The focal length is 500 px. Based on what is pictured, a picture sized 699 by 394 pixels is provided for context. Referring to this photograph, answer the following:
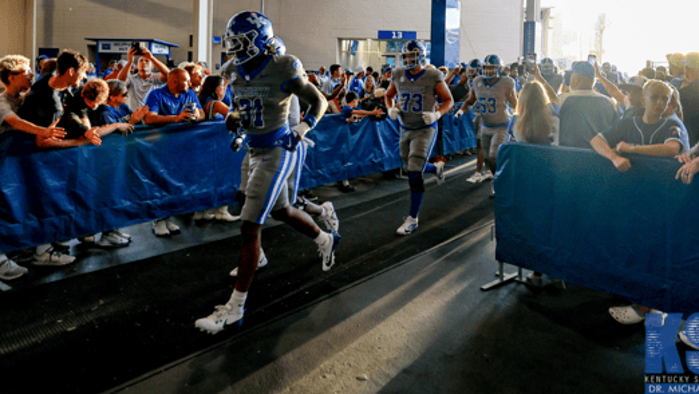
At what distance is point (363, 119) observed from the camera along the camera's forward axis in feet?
29.6

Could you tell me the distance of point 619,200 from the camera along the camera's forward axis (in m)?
3.61

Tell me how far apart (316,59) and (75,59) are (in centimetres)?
2200

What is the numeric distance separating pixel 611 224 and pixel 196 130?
183 inches

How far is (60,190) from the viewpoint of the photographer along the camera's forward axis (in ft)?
15.7

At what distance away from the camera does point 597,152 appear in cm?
367

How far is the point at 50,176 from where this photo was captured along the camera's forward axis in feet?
15.4

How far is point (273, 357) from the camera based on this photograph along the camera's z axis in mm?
3293

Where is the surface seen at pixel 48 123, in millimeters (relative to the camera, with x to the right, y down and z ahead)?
(-2837, -688, 4644)

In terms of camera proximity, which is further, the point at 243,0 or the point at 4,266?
the point at 243,0

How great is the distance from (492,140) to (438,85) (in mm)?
1998

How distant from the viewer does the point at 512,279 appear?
185 inches

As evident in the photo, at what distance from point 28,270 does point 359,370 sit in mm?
3613

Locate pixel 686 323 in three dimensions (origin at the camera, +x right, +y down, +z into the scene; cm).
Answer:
(229, 86, 347)

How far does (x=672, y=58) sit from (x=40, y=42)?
92.8 feet

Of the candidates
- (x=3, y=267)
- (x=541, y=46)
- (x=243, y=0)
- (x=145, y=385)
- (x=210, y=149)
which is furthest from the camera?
(x=541, y=46)

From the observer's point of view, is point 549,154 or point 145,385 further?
point 549,154

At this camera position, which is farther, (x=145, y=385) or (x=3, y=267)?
(x=3, y=267)

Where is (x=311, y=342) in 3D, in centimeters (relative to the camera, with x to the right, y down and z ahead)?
(-27, 101, 349)

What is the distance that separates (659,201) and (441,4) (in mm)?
10445

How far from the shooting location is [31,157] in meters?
4.54

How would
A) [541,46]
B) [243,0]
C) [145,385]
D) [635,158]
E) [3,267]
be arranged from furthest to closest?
[541,46] > [243,0] > [3,267] > [635,158] > [145,385]

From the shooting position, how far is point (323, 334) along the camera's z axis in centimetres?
362
